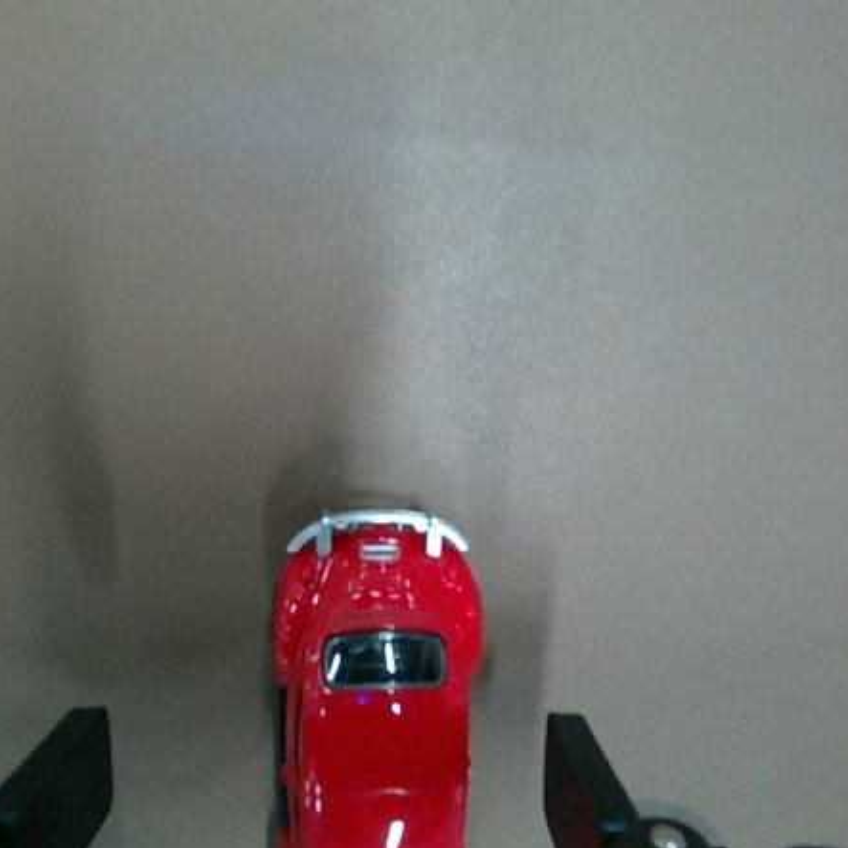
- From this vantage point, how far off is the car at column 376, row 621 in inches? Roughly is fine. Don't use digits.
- six inches
